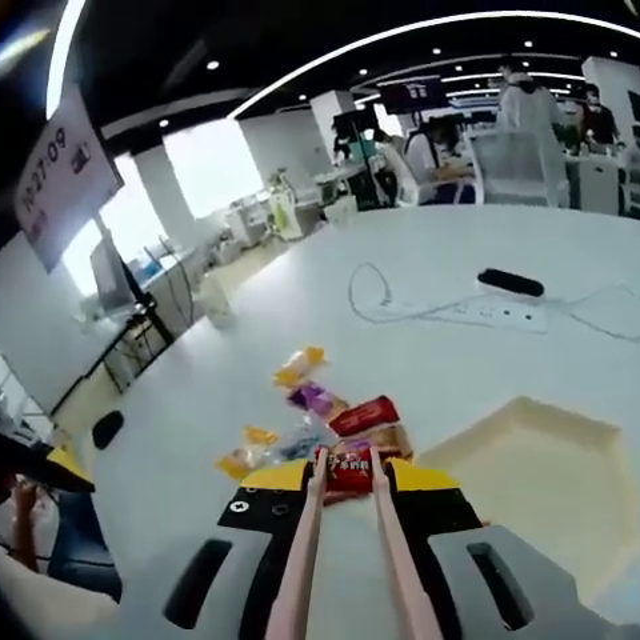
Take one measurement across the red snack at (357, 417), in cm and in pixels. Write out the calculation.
Actual size ≈ 7.0 cm
Endpoints: (331, 426), (394, 407)
Size in pixels = √((394 − 331)² + (426 − 407)²) = 66 px
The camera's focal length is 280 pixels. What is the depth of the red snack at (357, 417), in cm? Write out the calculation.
Depth = focal length × actual size / size in pixels = 280 × 7.0 / 66 = 29.7 cm
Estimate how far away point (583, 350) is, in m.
0.266
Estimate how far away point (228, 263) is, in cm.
409.2
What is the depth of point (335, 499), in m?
0.233
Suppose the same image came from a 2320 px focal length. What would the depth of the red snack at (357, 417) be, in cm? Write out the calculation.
Depth = focal length × actual size / size in pixels = 2320 × 7.0 / 66 = 246.1 cm
